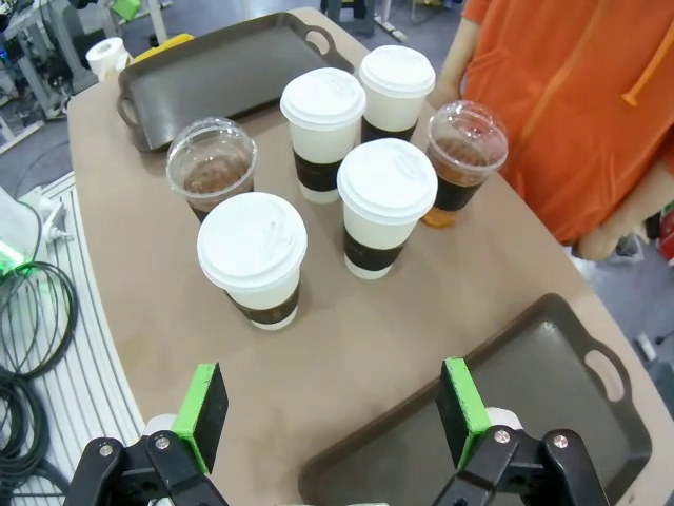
Operator: Counting pixel columns from the left edge, does the white lid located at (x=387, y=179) sit in a higher-numbered column than the white cup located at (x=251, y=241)?
a) yes
b) no
Robot: a
Operator: Is it accurate to tell a viewer of this photo that the white lid sits on the left side of the white cup?
a) yes
b) no
Robot: b
